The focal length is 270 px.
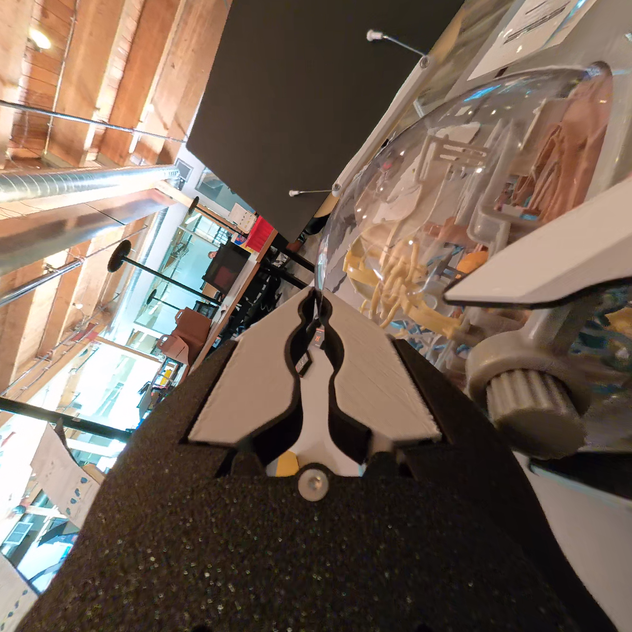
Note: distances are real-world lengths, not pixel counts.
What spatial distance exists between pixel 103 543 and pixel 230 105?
59.6 cm

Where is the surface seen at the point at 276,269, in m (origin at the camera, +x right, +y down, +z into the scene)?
(-0.333, -0.388, 2.208)

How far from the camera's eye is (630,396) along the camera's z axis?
0.313 feet

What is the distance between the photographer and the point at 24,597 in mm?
1376

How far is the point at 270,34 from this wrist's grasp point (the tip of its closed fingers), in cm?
49.4

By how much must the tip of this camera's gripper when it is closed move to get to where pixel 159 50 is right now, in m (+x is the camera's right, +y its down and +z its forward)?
(-2.348, -3.960, 3.817)

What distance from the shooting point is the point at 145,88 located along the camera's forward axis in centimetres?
414.8

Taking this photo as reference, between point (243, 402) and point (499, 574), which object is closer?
point (499, 574)

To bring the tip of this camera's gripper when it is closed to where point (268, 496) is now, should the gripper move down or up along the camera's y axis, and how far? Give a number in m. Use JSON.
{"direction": "down", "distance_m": 0.049}

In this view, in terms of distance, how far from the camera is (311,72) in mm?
409

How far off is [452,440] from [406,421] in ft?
0.036

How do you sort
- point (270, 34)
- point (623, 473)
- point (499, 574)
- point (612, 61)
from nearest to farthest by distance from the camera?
point (499, 574), point (623, 473), point (612, 61), point (270, 34)

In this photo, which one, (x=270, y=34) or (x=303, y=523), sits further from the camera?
(x=270, y=34)

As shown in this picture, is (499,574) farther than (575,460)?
No

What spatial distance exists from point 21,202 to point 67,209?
0.757 m

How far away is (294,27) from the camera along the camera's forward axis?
39.4 centimetres

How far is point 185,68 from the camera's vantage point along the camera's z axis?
498.3 cm

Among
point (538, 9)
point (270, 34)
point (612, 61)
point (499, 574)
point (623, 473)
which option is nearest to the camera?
point (499, 574)

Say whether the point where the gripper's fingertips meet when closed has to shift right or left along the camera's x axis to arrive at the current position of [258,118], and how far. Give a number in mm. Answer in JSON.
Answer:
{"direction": "left", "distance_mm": 99}

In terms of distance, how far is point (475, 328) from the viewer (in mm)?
111

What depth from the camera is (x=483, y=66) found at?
0.511 m

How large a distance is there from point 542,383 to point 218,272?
9.284 feet

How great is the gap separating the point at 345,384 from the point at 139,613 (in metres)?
0.057

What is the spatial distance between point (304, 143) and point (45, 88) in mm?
4579

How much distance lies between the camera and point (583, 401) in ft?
0.239

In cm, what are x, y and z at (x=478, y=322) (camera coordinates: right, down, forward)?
(6.7, 0.3, 11.0)

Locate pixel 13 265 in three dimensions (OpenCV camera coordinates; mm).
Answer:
(-2775, -461, 2437)
